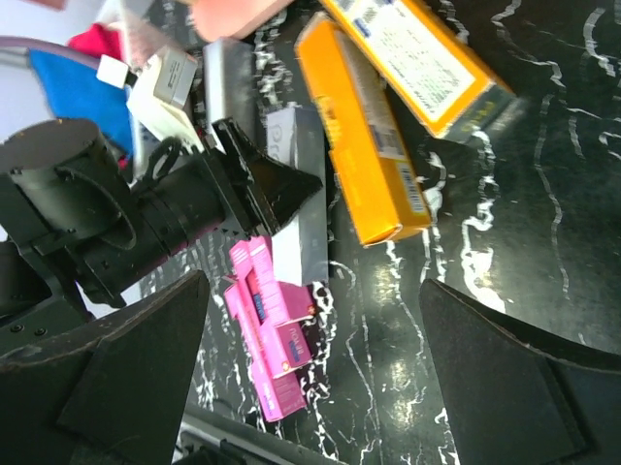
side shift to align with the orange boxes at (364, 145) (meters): 0.04 right
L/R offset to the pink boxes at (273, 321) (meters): 0.04 left
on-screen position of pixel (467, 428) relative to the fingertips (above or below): below
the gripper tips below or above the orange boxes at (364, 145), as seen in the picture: below
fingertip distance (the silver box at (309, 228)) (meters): 0.22
